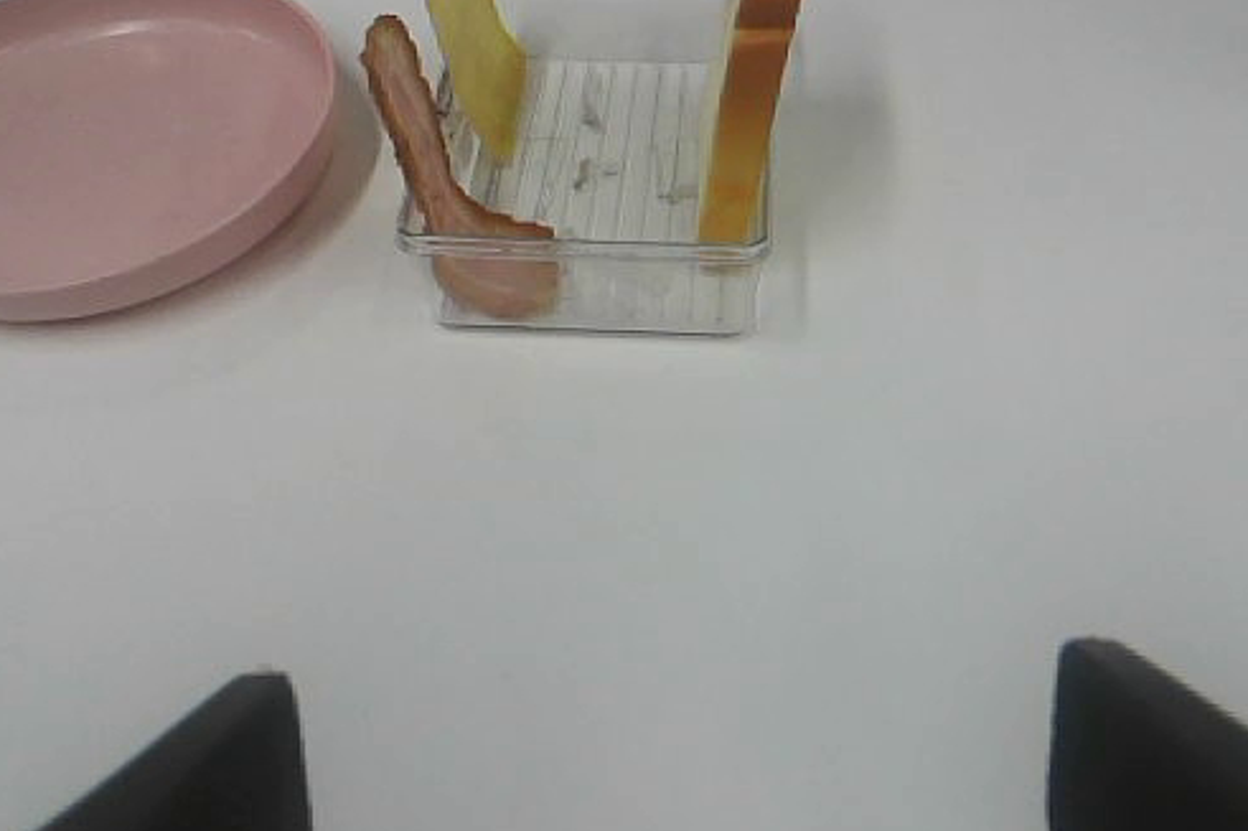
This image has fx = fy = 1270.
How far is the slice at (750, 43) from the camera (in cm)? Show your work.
Physical size ≈ 2.1 cm
Edges: (725, 38), (787, 51)
Size in pixels = √((787 − 725)² + (51 − 38)²) = 63 px
Depth = focal length × physical size / size in pixels = 1270 × 2.1 / 63 = 42.3 cm
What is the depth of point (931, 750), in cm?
36.9
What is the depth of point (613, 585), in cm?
40.7
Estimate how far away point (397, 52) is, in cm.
44.2
